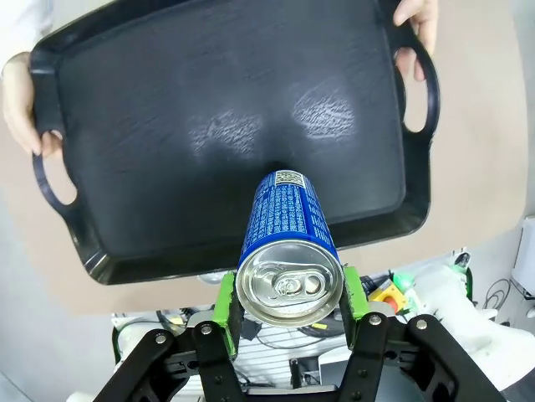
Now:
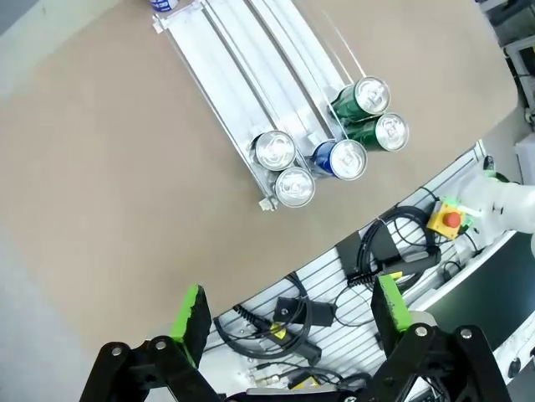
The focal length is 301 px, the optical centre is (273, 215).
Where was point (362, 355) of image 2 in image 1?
[274, 370]
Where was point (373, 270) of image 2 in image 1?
hidden
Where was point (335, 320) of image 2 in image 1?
[256, 336]
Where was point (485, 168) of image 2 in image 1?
[456, 263]
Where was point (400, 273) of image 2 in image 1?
[325, 326]
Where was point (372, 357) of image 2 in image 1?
[283, 374]
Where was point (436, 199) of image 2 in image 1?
[389, 277]
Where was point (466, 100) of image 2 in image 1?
[454, 210]
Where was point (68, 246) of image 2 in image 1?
[44, 219]
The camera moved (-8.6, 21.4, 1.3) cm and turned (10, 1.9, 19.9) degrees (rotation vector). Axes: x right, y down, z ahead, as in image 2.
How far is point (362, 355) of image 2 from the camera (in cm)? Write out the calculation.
Same point in image 1: (274, 370)
Lens distortion: too large to triangulate
Depth ≈ 77.4 cm
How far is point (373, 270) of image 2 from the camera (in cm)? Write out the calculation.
Same point in image 1: hidden, so can't triangulate
Depth ≈ 71.3 cm
